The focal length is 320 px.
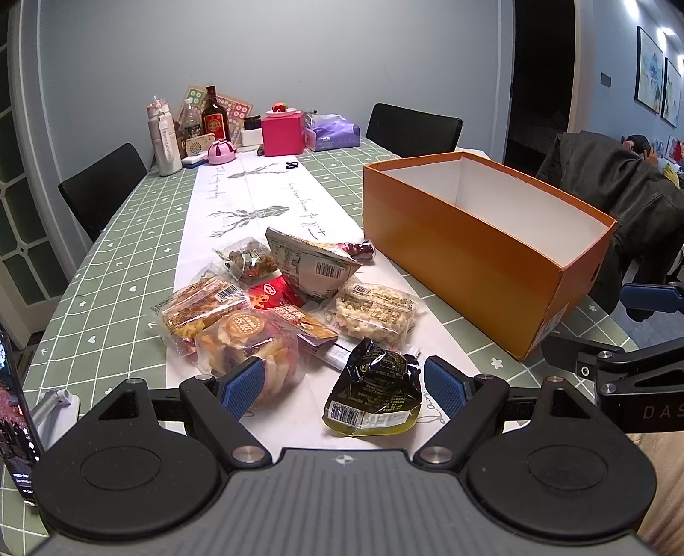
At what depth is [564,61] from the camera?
1440 millimetres

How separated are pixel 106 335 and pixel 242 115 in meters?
0.99

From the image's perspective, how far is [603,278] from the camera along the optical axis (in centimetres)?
58.9

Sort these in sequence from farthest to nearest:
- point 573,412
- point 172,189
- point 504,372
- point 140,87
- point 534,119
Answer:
1. point 534,119
2. point 140,87
3. point 172,189
4. point 504,372
5. point 573,412

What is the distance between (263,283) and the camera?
0.37 metres

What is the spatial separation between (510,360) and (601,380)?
0.676 feet

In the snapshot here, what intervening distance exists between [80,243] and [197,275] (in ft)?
3.90

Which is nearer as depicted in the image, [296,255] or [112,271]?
[296,255]

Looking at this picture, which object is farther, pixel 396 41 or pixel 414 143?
pixel 396 41

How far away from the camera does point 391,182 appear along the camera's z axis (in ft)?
1.21

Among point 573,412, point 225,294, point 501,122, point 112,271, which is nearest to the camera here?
point 573,412

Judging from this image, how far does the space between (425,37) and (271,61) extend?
64.9 centimetres

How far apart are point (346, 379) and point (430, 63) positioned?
54.05 inches

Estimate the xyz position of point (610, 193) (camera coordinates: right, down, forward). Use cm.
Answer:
(64.5, -22.2, 54.4)

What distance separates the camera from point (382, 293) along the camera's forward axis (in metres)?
0.34

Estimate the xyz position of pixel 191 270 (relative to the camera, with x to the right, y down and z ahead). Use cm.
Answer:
(-21.9, -2.3, 42.2)

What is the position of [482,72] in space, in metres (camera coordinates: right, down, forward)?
(0.653, -1.005, 1.150)

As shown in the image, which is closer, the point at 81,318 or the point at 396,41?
the point at 81,318

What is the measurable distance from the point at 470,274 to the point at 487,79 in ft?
4.67

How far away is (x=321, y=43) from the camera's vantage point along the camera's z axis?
936 mm

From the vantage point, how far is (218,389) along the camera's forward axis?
0.332 feet

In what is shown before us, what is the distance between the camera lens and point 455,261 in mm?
325

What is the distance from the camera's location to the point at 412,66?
107.6 centimetres
